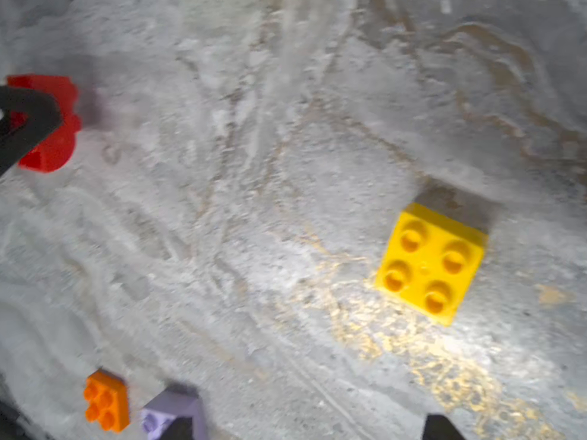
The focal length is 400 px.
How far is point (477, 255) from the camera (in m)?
0.138
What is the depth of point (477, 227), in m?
0.156
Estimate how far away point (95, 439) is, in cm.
31.1
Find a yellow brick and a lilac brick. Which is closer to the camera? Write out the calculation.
Yellow brick: pixel (434, 254), depth: about 14.5 cm
Lilac brick: pixel (173, 405), depth: about 24.2 cm
Comparison: 14.5 < 24.2
Closer to the camera: yellow brick
